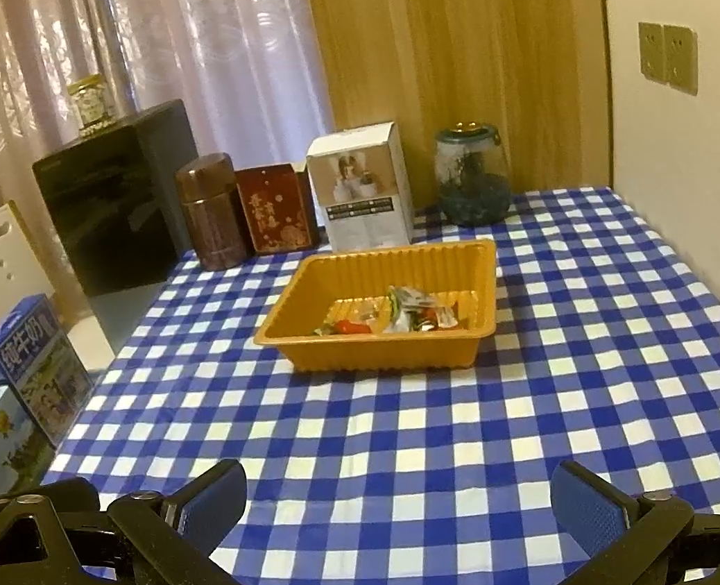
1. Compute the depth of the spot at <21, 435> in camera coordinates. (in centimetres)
89.8 cm
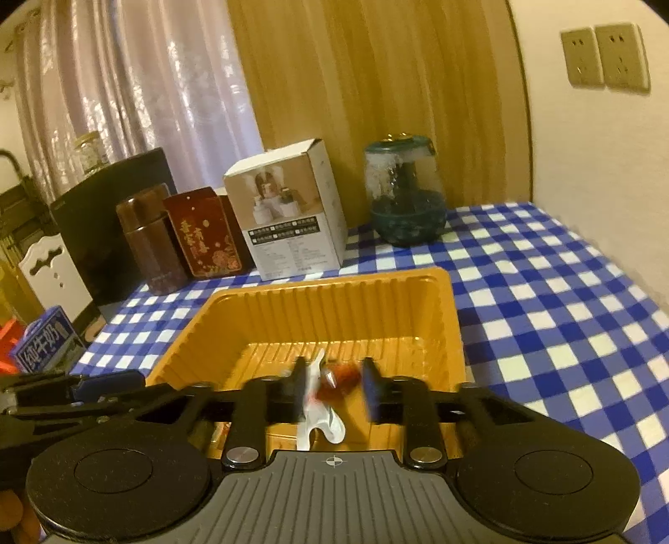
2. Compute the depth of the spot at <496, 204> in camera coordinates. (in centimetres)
54.7 cm
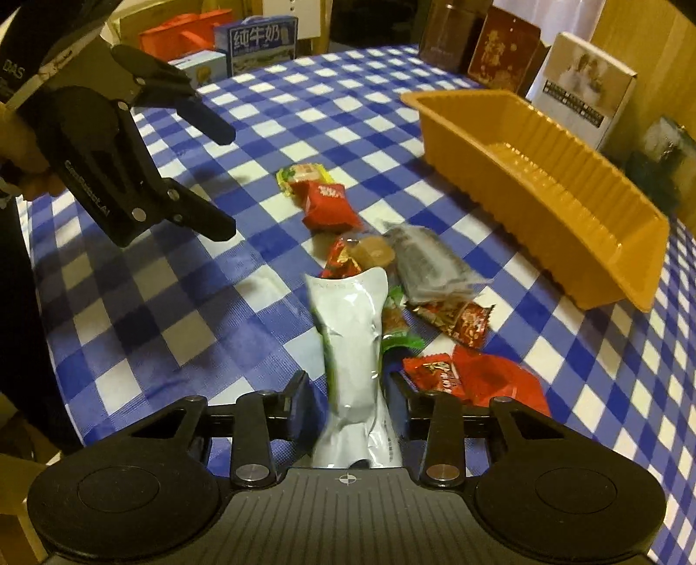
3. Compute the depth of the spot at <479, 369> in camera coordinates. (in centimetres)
16.4 cm
